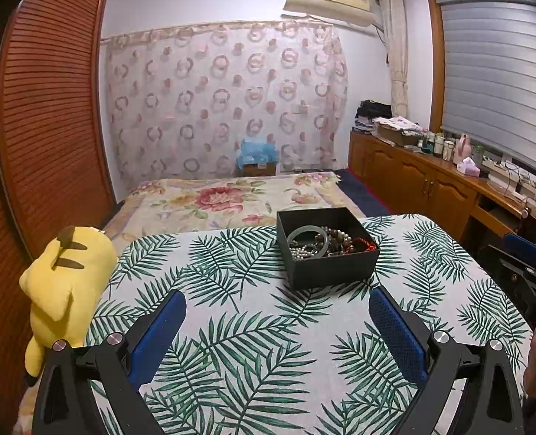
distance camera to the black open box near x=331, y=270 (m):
0.29
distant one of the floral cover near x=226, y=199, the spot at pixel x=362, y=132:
spot at pixel x=362, y=132
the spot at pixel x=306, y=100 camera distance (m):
1.96
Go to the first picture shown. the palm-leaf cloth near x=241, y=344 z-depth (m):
0.23
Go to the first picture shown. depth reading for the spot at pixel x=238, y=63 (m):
1.71
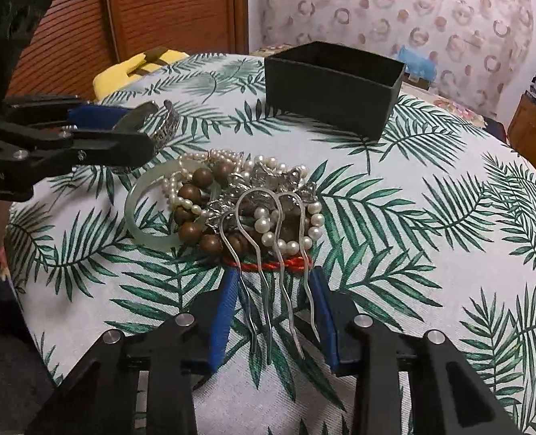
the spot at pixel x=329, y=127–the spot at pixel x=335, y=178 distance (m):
0.07
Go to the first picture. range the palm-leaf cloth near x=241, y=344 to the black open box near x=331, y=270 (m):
0.15
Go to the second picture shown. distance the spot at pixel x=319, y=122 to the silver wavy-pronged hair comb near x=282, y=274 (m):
0.17
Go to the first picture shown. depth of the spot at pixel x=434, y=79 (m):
1.30
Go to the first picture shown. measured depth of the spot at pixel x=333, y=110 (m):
2.03
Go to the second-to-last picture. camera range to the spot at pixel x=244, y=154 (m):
2.10
